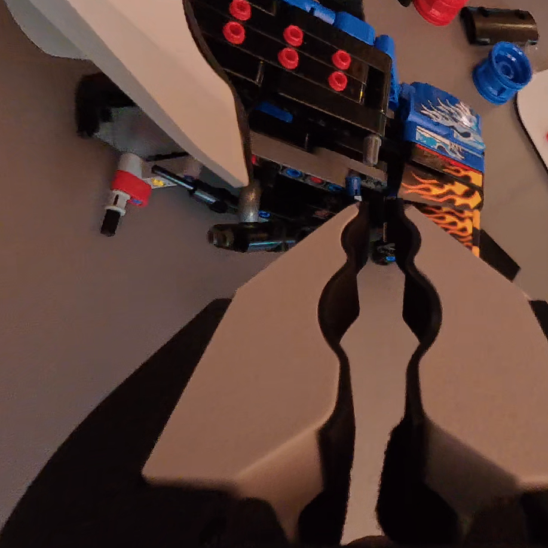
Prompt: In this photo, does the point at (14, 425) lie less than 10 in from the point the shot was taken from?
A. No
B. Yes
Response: B.

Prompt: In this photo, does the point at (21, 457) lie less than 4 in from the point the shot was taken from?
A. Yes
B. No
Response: B.

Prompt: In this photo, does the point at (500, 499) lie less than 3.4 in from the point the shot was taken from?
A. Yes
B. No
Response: A.

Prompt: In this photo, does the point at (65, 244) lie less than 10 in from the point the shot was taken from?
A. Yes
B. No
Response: A.

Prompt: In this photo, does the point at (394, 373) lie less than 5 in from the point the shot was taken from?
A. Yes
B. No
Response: B.

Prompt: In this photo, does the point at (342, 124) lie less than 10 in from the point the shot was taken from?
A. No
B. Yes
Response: B.

